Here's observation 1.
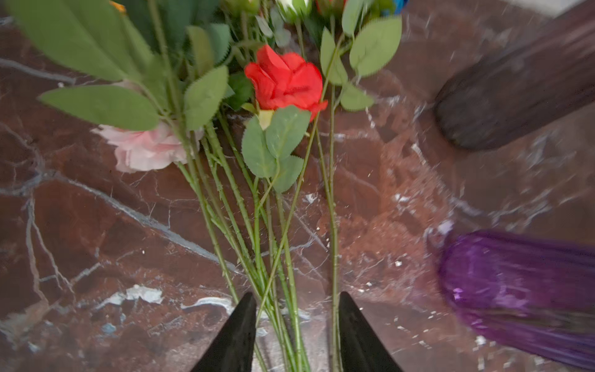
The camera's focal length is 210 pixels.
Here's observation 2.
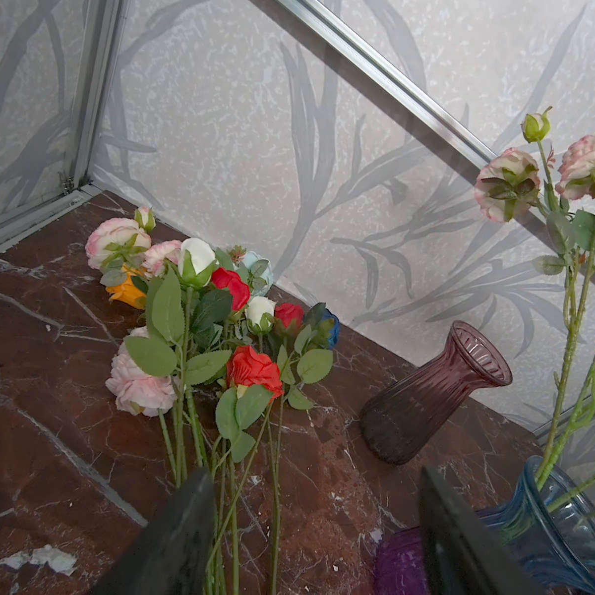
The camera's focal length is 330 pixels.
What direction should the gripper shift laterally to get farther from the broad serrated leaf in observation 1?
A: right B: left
A
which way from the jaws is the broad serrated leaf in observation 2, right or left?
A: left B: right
A
